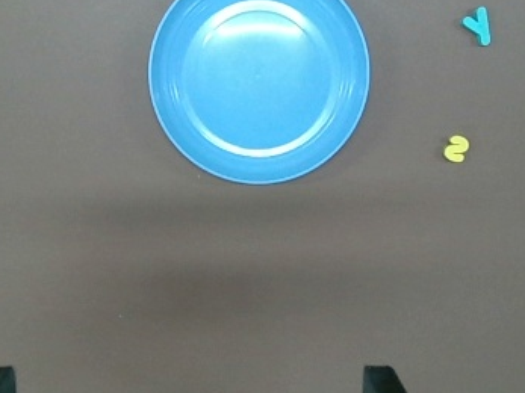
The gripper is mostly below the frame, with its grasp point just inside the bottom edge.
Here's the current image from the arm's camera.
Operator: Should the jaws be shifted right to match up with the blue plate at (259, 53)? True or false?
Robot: True.
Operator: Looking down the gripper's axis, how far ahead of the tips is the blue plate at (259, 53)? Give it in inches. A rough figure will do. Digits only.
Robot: 15
